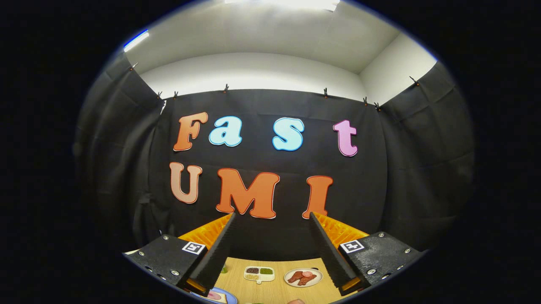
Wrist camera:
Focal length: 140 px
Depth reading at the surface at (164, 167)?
About 33.8 inches
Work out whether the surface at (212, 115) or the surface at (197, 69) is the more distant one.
The surface at (197, 69)
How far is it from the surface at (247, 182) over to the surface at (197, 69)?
About 74.8 inches
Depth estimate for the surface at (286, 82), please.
About 55.3 inches
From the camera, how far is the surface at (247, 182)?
About 29.2 inches
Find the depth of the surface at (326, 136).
About 30.6 inches
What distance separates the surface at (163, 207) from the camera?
About 32.1 inches
